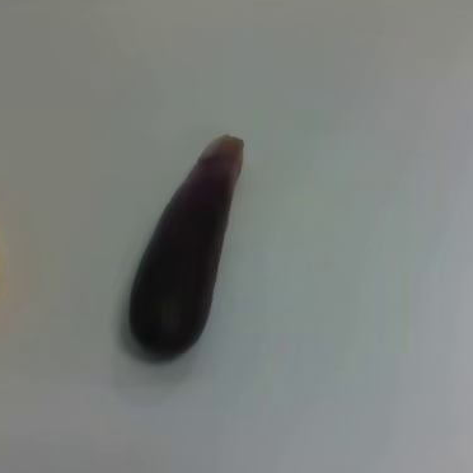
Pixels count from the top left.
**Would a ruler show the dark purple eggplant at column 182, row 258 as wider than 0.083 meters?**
no

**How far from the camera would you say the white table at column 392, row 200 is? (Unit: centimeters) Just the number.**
47.6

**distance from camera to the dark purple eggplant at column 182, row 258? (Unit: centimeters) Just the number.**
41.4

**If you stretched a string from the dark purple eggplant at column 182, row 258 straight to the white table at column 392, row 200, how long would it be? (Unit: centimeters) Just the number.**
14.1

